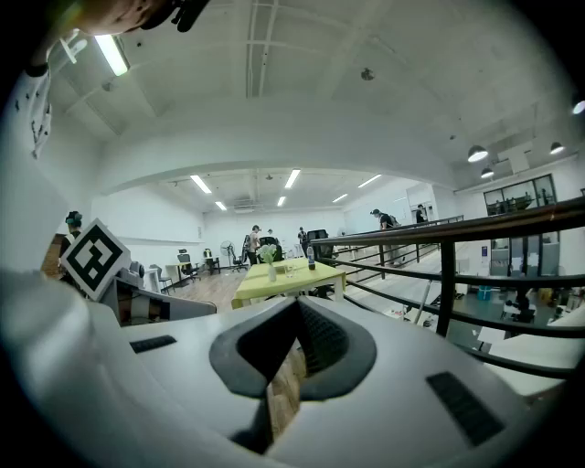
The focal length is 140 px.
Tell me: point 379,127 or point 205,217, which is nearer the camera?
=> point 379,127
How much distance separates the camera from point 285,227? Report lengths in feet.
=> 18.7
Checking: how far is point 346,149 from my camera right now? Report lengths in feet.
=> 6.7
Could you check which is nearer to the camera, point 287,138 or point 170,250?
=> point 287,138
depth from camera for point 279,119
Report lengths in feet.
=> 5.6
Estimate, in the real 3D scene, the distance from point 279,119 to point 287,138. Report lengths in feet.
=> 1.1
